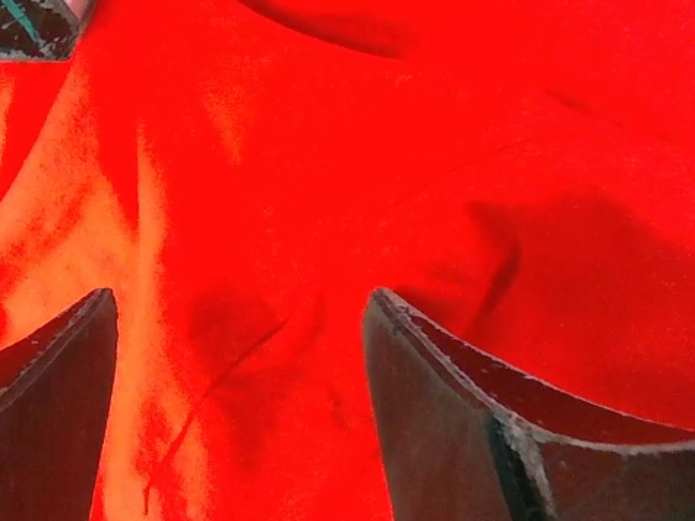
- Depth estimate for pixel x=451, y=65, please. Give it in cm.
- Roughly 15.8 cm
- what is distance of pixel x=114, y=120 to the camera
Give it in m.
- Roughly 0.175 m
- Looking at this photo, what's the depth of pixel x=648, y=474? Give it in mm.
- Roughly 50 mm
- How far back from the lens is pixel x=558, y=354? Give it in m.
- Roughly 0.155 m
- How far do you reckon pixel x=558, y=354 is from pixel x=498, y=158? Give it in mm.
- Roughly 47 mm
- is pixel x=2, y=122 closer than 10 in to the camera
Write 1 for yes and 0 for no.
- 1
